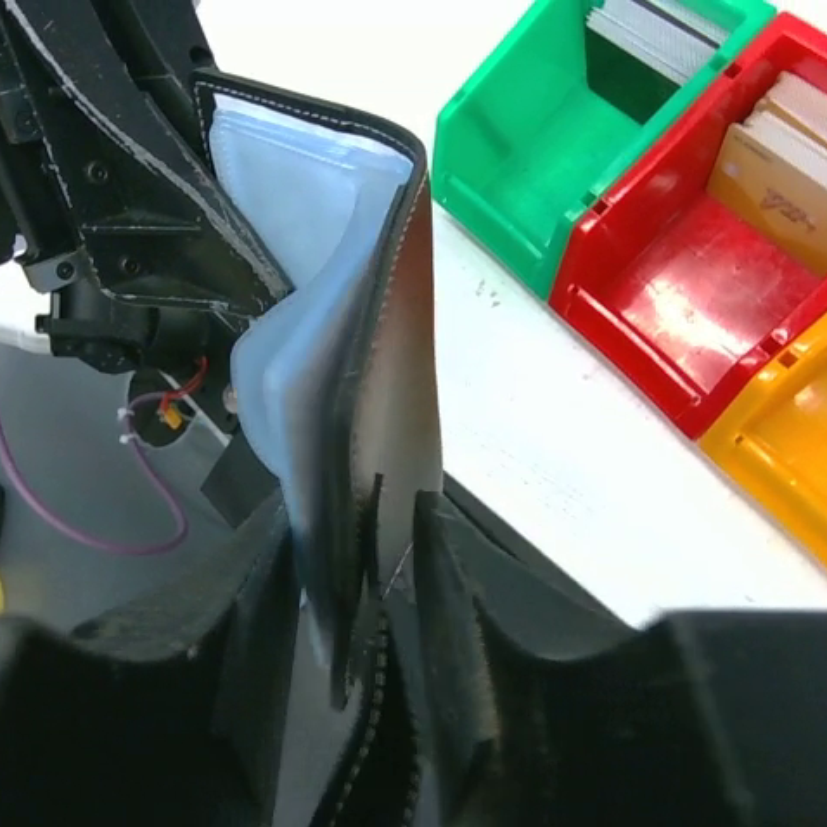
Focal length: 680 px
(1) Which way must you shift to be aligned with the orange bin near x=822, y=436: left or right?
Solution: My answer: right.
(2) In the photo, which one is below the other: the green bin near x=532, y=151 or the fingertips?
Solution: In the photo, the fingertips are below the green bin near x=532, y=151.
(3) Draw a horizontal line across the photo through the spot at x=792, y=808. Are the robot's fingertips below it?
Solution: No.
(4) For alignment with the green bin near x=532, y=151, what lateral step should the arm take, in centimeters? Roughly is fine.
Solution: 11 cm to the right, approximately.
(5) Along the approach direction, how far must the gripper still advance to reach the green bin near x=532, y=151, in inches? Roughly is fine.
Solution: Roughly 14 in ahead of the tips.
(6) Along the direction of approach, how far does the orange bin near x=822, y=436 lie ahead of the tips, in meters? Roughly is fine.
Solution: 0.14 m forward.
